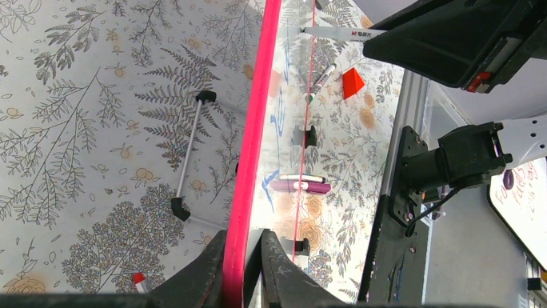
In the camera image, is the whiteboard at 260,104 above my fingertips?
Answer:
Yes.
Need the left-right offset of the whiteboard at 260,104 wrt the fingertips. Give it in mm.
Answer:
Should be 6 mm right.
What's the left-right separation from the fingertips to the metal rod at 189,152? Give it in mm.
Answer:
About 62 mm left.
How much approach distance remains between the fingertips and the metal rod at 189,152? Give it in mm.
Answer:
Still 191 mm.
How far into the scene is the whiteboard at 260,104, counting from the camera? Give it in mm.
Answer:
116 mm.
